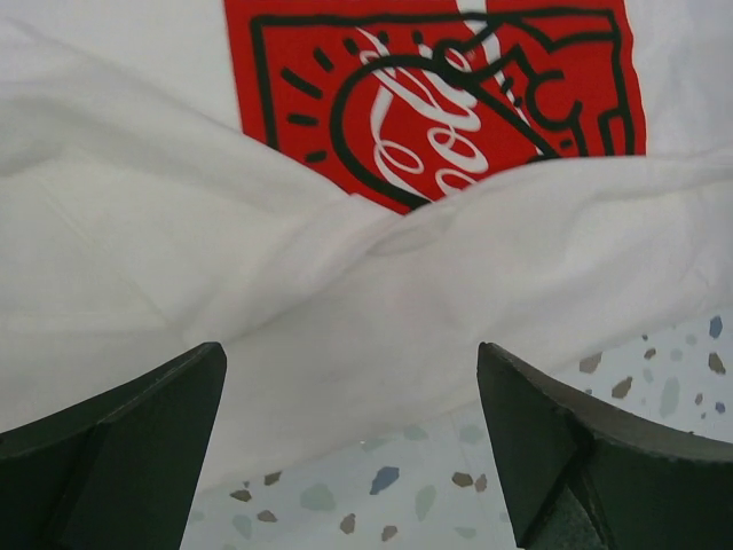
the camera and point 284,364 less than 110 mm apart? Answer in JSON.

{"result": false}

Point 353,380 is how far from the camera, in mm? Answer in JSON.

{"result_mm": 241}

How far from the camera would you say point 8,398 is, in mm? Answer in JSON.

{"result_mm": 198}

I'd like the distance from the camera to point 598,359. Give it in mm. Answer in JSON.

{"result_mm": 284}

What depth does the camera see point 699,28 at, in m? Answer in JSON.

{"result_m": 0.31}

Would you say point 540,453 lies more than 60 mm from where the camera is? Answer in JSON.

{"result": true}

